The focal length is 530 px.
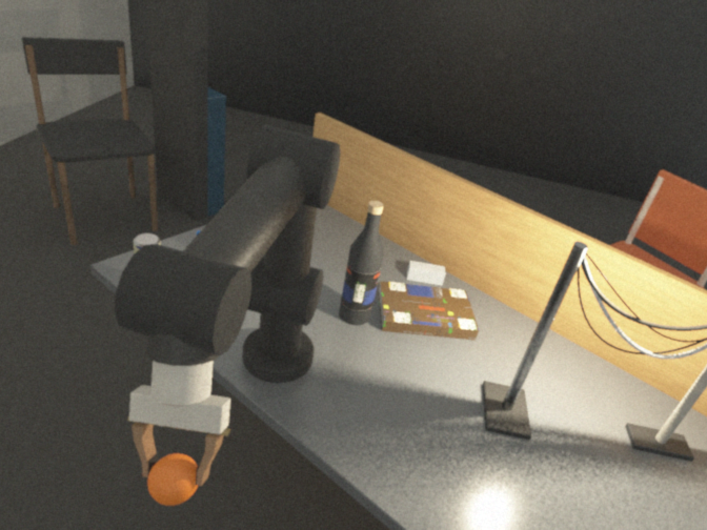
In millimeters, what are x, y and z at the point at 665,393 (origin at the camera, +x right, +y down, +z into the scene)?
(730, 301, 1193)

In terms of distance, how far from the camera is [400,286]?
52.61 inches

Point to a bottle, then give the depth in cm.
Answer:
(363, 270), 114.8 cm

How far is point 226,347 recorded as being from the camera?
0.661 meters

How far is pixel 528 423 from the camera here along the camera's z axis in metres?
1.040

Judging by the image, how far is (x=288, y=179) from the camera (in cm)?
78.3

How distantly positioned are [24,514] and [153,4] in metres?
2.168

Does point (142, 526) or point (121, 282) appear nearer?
point (121, 282)

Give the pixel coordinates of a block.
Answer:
[426,272]

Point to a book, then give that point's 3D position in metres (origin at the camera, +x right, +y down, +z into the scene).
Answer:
(426, 311), at (0.178, 0.113, 1.266)

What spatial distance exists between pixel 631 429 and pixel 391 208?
85.8 cm

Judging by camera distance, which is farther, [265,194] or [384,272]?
[384,272]

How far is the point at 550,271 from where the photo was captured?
1.311 meters

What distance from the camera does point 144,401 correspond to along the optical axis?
66.9 cm

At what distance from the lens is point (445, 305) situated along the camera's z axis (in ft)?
4.259

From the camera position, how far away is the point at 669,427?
1021 millimetres

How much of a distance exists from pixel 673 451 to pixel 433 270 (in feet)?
2.221

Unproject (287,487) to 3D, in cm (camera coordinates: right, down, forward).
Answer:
(-21.2, 72.4, 173.5)

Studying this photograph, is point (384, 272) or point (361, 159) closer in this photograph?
point (384, 272)

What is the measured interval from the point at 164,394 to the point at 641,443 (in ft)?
3.026
